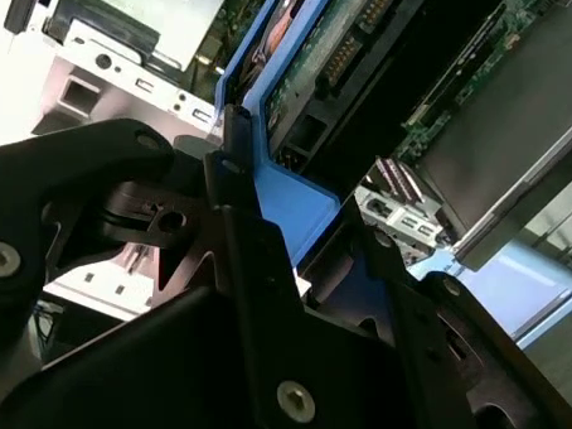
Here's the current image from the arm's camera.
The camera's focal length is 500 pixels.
**How far into the scene is the blue rail at pixel (292, 34), counting from the camera? Answer in millimetres. Roughly is fine.**
160 mm

**If you measured from the camera, would pixel (74, 260) or pixel (3, 187) be closer?**
Pixel (3, 187)

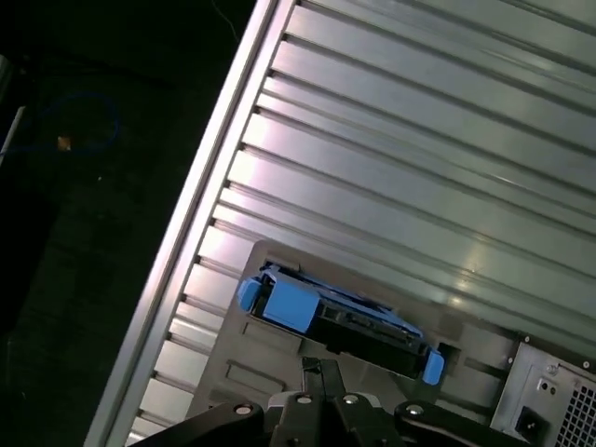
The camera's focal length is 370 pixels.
**How far into the scene is the disk at pixel (337, 318), counting from the camera? Answer in millimetres. Roughly is fine.**
205 mm

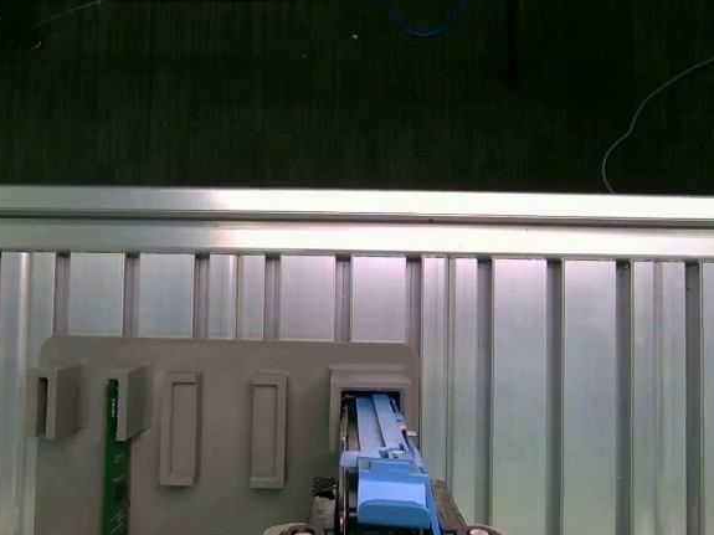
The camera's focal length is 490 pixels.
**How far into the scene is the floor at pixel (325, 92), counting from the camera? Answer in millimetres. Roughly is fine.**
1117 mm

